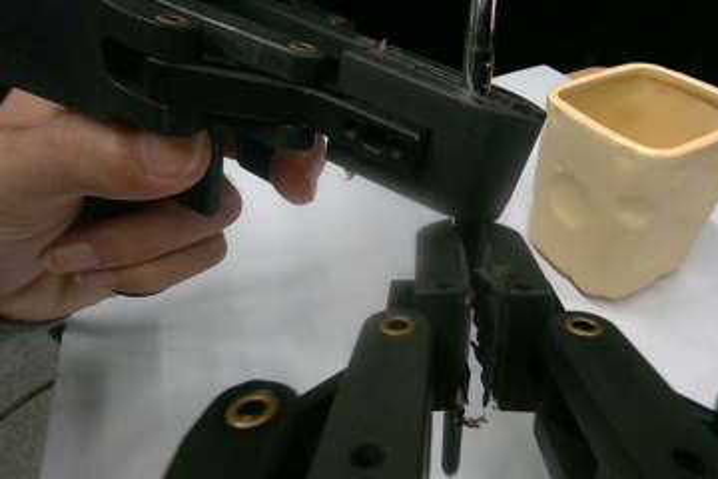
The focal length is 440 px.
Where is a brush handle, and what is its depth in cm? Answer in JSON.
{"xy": [481, 48], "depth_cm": 7.0}
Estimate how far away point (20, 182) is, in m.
0.103
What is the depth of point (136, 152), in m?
0.096
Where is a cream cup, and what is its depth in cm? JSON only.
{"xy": [639, 180], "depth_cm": 19.9}
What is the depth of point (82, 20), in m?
0.083
